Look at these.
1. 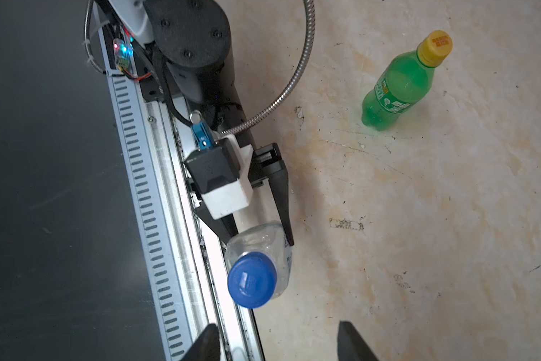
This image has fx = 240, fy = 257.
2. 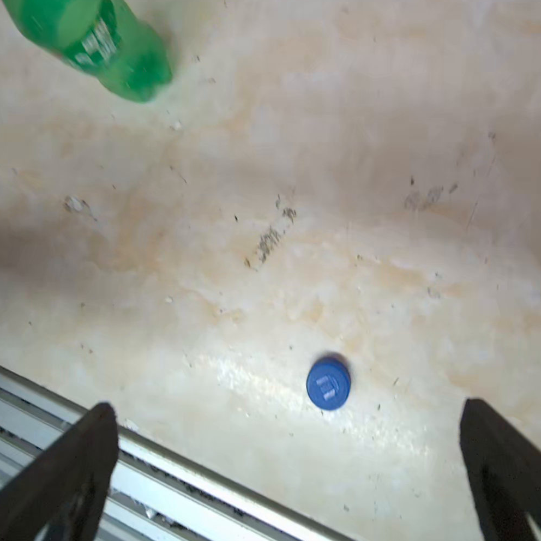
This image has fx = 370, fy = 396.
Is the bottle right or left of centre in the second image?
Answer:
left
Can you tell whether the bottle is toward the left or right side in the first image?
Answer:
right
